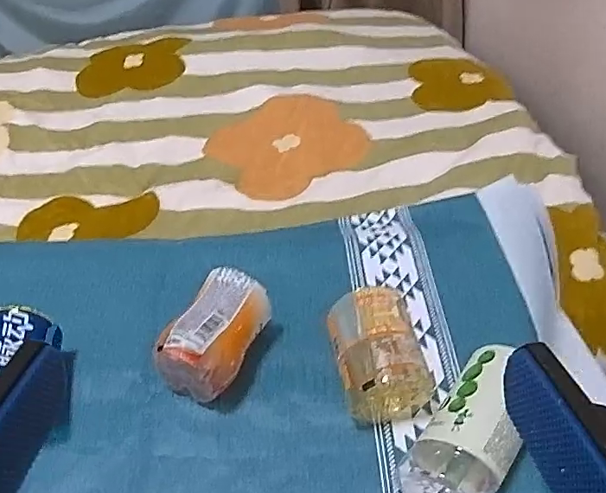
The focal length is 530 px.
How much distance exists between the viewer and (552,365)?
102 millimetres

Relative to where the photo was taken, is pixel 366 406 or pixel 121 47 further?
pixel 121 47

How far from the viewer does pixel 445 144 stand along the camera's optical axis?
86.1 centimetres

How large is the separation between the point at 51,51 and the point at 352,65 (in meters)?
0.766

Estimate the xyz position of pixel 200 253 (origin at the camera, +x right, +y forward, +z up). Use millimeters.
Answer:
(-95, 486, -7)

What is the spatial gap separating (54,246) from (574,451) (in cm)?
51.5

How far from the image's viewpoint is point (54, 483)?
0.325m

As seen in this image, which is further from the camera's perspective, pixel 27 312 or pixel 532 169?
pixel 532 169

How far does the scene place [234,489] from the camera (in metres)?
0.328

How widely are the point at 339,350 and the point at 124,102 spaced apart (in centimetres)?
84.5

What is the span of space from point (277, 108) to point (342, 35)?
0.343 m

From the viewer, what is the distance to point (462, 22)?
1409 mm

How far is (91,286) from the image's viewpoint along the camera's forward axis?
459 mm

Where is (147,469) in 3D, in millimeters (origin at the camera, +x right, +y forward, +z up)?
(-106, 337, -157)

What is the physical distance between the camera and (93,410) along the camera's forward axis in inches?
14.53

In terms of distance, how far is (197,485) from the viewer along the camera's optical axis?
12.96 inches

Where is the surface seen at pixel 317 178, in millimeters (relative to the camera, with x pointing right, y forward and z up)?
(24, 850, 108)

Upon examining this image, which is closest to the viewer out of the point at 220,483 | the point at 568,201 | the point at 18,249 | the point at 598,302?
the point at 220,483

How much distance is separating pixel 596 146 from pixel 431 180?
16.64 inches

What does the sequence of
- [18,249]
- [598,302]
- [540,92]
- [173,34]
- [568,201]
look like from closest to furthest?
[18,249], [598,302], [568,201], [540,92], [173,34]

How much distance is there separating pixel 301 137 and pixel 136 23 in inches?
36.50

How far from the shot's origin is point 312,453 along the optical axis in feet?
1.135

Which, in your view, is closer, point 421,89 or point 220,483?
point 220,483
